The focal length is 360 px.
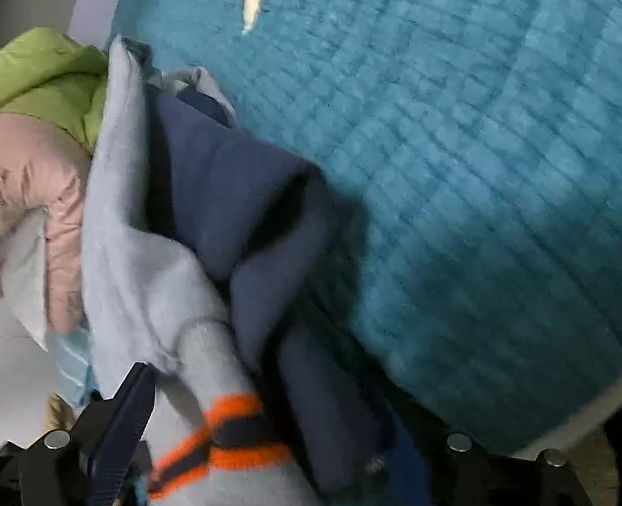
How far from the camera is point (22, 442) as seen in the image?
0.650 m

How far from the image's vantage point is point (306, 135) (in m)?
0.136

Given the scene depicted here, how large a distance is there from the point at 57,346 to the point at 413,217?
1.004 meters

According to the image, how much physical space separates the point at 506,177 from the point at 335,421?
0.074m

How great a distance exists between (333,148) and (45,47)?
2.628 ft

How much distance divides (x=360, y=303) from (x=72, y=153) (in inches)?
24.24

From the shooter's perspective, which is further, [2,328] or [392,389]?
[2,328]

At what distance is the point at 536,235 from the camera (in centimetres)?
7.0

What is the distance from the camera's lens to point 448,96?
0.088 m

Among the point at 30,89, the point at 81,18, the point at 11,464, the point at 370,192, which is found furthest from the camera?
the point at 81,18

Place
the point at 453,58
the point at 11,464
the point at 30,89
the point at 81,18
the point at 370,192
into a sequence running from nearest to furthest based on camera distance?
the point at 11,464 < the point at 453,58 < the point at 370,192 < the point at 30,89 < the point at 81,18

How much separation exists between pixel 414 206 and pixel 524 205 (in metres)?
0.032

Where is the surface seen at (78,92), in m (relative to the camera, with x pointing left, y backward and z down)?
(0.448, -0.560, -0.338)

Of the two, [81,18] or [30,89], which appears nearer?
[30,89]

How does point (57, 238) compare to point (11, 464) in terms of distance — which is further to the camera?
point (57, 238)

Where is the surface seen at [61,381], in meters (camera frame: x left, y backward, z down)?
(0.724, -0.820, 0.373)

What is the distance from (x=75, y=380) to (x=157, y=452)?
94.1 cm

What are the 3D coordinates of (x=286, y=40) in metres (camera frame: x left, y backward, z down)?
(0.008, -0.149, -0.100)

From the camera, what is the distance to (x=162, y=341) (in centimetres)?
10.7

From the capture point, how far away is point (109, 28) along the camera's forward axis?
832 mm

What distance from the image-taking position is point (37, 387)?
80.4cm

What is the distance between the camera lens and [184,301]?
11.0 cm

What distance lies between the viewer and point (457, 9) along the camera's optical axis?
3.25 inches
